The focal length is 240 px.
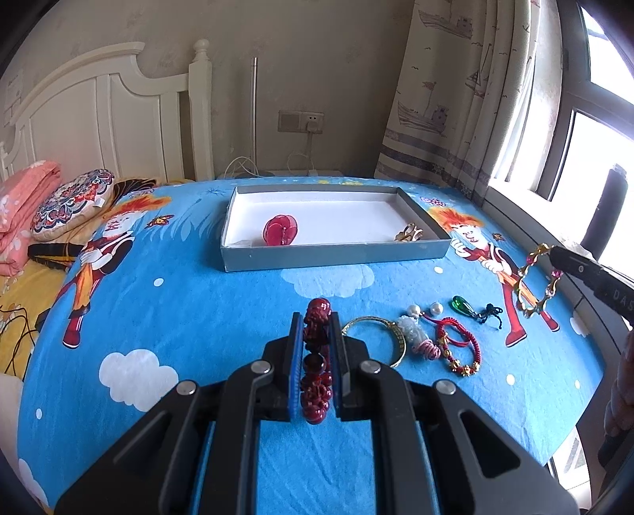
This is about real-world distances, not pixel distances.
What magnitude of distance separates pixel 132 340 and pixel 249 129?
817 millimetres

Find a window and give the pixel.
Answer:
(594,130)

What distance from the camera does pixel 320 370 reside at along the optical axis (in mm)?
109

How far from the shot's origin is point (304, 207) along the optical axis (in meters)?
0.385

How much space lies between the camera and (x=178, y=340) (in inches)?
7.36

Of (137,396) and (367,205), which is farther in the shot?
(367,205)

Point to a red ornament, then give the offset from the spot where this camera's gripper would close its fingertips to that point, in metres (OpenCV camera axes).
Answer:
[280, 230], offset (-0.039, -0.069, 0.145)

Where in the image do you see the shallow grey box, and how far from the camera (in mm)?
(336,256), 272 mm

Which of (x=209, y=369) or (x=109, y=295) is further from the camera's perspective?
(x=109, y=295)

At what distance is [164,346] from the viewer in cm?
17.9

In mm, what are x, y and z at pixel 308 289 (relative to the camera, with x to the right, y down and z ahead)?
(-7, 30, 251)

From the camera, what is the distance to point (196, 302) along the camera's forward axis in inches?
8.75

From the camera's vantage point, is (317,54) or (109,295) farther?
(317,54)

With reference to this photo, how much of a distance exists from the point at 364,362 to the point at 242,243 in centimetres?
25.6

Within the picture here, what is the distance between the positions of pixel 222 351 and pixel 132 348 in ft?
0.307

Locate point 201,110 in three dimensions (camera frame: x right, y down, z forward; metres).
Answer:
(-0.404, -0.531, 0.679)

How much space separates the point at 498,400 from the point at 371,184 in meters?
0.458

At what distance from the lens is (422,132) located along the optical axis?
0.620 meters

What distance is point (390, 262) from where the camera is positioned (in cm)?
29.6

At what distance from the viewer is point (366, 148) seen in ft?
3.136

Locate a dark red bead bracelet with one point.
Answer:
(316, 356)
